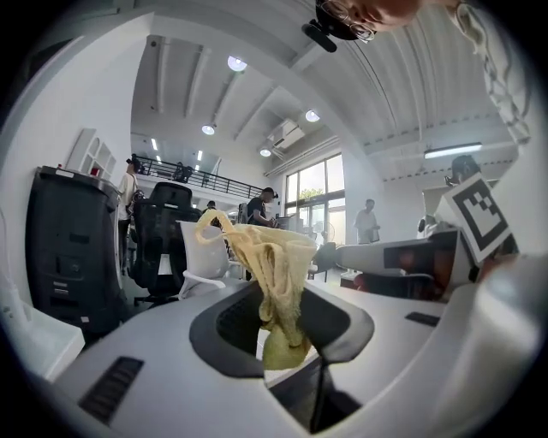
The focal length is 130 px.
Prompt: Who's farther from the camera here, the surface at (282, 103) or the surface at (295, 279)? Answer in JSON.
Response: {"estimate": "surface at (282, 103)"}

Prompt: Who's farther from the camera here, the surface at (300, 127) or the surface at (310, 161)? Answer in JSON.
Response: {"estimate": "surface at (310, 161)"}

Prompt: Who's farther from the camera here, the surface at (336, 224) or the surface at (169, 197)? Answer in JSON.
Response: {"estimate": "surface at (336, 224)"}

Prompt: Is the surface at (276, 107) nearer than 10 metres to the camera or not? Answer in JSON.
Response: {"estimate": true}

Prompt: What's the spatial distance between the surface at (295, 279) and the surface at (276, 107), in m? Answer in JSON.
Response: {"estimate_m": 5.87}

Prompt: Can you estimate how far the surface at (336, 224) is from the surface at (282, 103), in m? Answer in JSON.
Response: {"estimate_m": 4.98}

